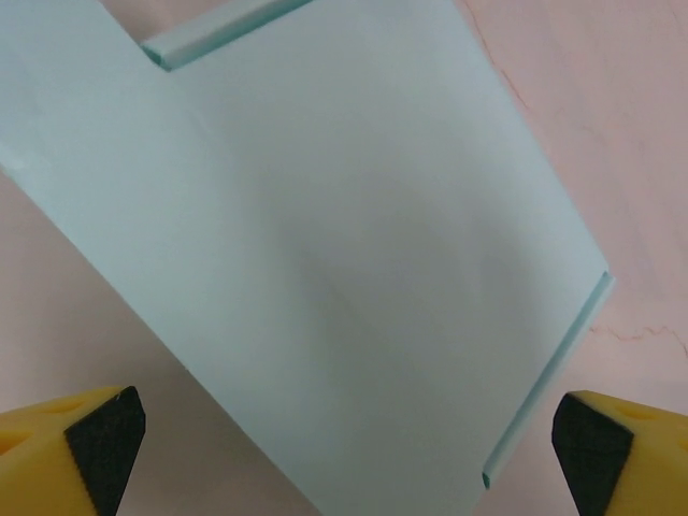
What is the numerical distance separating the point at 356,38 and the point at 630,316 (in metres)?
0.228

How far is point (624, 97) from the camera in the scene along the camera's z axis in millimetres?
271

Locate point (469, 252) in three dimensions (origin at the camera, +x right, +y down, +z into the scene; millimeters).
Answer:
(40, -2, 134)

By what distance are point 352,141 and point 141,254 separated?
6.3 centimetres

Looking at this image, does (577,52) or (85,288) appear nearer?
(85,288)

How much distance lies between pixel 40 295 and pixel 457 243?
0.121 m

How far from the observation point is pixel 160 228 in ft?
0.297

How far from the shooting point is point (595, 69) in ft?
0.851

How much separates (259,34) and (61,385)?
0.108m

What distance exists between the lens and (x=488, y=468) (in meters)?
0.128

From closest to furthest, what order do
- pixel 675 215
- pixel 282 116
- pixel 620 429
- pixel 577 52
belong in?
pixel 620 429 < pixel 282 116 < pixel 577 52 < pixel 675 215

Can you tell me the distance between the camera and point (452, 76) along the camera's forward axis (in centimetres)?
14.0

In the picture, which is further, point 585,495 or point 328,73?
point 328,73

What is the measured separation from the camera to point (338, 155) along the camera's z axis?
116 mm

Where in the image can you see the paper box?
[324, 247]

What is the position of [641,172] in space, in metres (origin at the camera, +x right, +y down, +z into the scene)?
(0.194, -0.055, 0.270)

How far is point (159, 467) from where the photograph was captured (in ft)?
0.402

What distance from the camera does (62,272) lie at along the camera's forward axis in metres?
0.117
